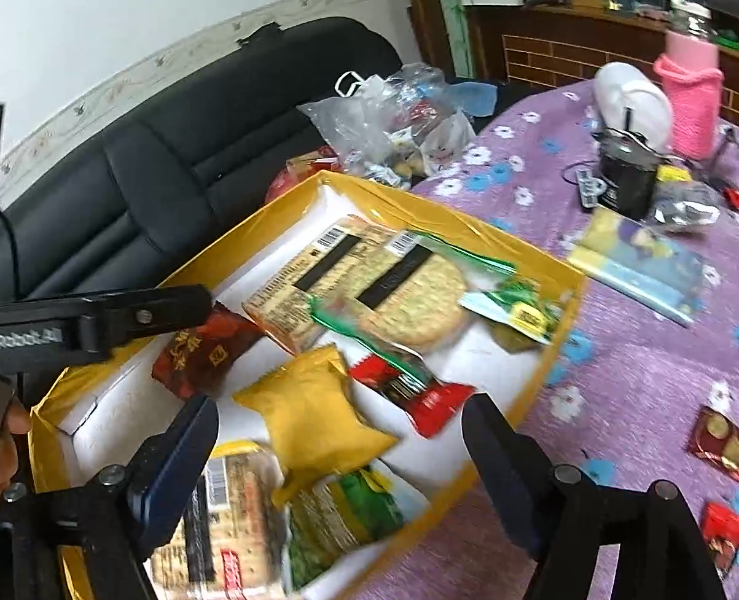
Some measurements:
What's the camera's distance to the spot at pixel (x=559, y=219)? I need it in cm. 27 cm
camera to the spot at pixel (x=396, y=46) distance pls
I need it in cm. 138 cm
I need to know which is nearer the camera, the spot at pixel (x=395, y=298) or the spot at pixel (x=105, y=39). the spot at pixel (x=395, y=298)
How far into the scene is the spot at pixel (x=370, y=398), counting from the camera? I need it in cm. 21 cm
